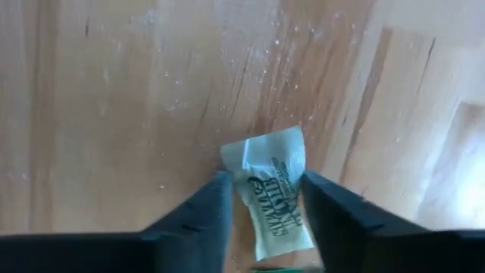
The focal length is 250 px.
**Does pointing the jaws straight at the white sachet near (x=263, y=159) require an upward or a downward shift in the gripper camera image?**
up

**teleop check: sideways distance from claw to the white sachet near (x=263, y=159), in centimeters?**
0.4 cm left

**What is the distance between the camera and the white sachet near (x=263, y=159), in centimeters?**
9.4 cm

